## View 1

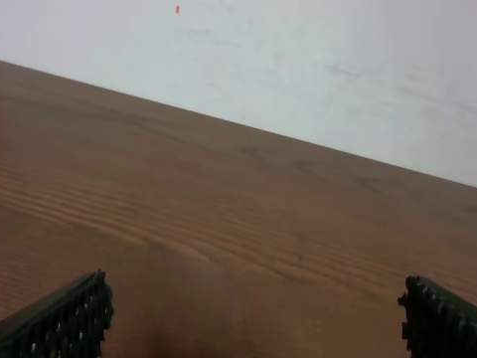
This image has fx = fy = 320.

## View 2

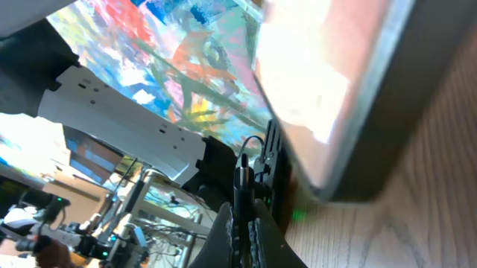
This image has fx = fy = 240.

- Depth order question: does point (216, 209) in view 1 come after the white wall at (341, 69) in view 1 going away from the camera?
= No
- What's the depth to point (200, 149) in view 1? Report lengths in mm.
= 499
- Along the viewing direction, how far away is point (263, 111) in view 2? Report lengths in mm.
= 1152
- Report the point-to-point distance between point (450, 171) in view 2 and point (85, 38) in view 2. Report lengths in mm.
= 1311
